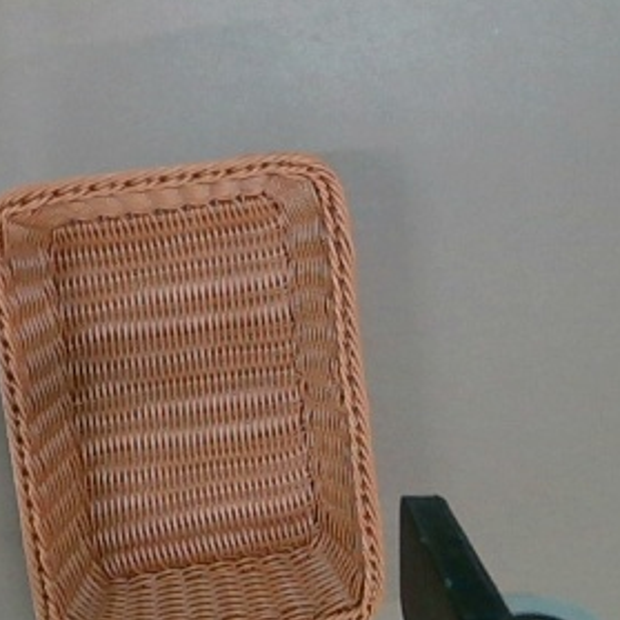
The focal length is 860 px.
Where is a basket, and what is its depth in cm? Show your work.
Pixel: (172, 307)
Endpoints: (9, 431), (362, 387)
Apparent size = √((362 - 9)² + (431 - 387)²) = 356 px
Real size ≈ 23.6 cm
Distance = focal length × real size / apparent size = 860 × 23.6 / 356 = 57.0 cm
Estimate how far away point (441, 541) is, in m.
0.130
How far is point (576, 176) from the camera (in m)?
0.613
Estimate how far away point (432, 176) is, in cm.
61.4
